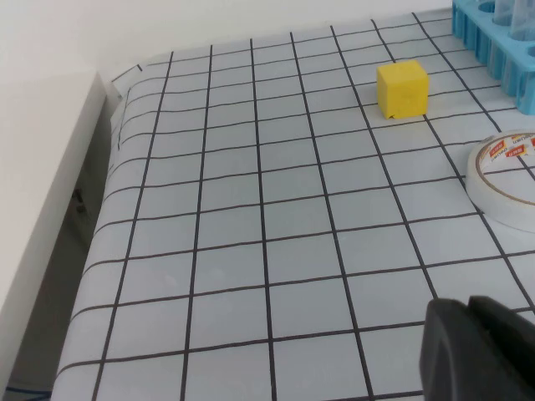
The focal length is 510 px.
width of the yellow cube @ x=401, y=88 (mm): 44
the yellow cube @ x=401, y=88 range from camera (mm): 440
